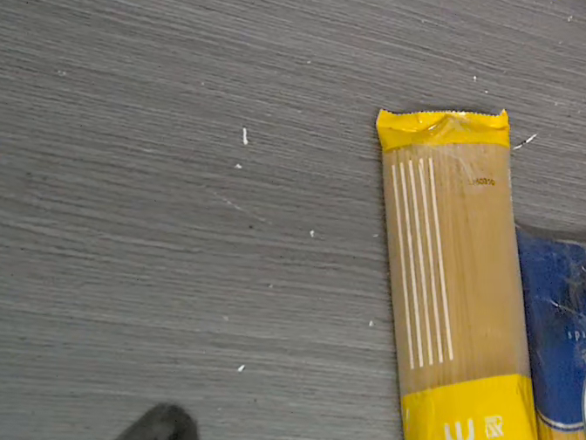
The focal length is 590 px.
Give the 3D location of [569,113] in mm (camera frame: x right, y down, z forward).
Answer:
(204, -71, 396)

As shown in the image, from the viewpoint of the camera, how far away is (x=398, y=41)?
15.77 inches

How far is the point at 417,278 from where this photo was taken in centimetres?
33.0

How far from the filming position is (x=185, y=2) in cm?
39.2

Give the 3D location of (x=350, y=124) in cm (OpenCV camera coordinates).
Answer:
(3.8, -5.8, 37.8)

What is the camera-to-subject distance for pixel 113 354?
331 millimetres

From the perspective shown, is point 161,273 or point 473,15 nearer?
point 161,273

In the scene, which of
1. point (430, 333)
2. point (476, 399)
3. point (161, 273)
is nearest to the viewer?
point (476, 399)

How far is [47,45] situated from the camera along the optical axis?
37.4 cm

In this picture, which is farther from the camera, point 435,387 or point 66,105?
point 66,105

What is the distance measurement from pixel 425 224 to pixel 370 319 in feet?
0.190

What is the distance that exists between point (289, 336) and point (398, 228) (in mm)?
79

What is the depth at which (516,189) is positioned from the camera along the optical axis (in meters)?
0.375

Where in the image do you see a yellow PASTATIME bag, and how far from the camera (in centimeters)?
(471, 423), 29.4 centimeters

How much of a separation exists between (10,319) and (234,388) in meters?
0.106

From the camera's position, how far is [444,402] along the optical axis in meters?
0.303

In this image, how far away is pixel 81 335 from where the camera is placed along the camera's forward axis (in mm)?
333

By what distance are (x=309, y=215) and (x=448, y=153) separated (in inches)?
3.52
